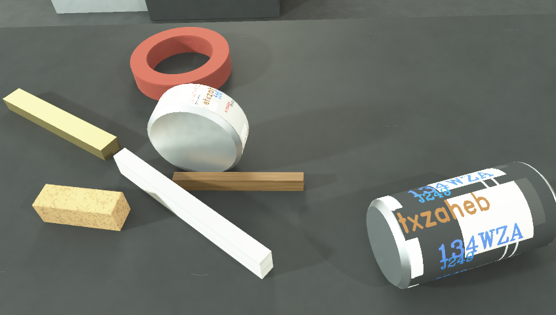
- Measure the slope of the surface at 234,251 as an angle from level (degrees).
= 90
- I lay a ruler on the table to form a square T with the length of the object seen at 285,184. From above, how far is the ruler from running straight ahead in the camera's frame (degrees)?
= 3
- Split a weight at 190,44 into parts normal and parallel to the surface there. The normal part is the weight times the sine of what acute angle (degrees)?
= 0
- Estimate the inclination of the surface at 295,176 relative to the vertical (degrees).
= 90
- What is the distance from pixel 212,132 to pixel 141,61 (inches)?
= 8
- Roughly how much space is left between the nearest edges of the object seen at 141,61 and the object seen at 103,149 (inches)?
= 3
